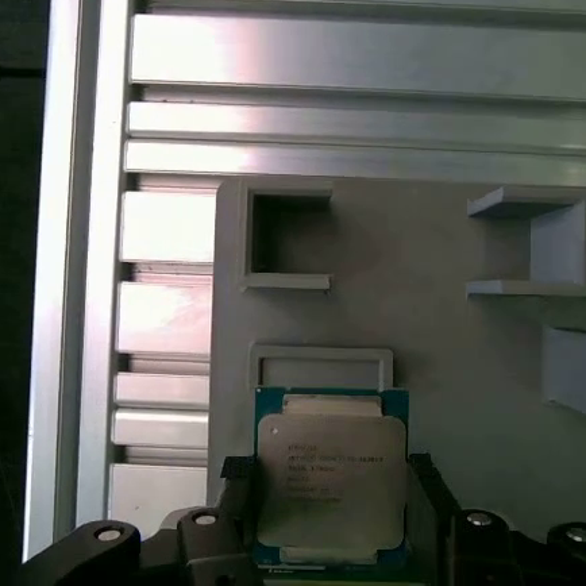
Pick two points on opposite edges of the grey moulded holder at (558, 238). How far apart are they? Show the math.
True size ≈ 3.8 cm
Edges: (528, 294), (530, 188)
Size in pixels = √((530 - 528)² + (294 - 188)²) = 106 px
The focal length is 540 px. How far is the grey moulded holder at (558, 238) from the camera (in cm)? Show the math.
Distance = focal length · true size / size in pixels = 540 · 3.8 / 106 = 19.4 cm
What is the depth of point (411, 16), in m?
0.242
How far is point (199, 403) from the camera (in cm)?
23.4
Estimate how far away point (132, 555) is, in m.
0.101
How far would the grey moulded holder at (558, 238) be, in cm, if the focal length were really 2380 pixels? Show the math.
Distance = focal length · true size / size in pixels = 2380 · 3.8 / 106 = 85.3 cm
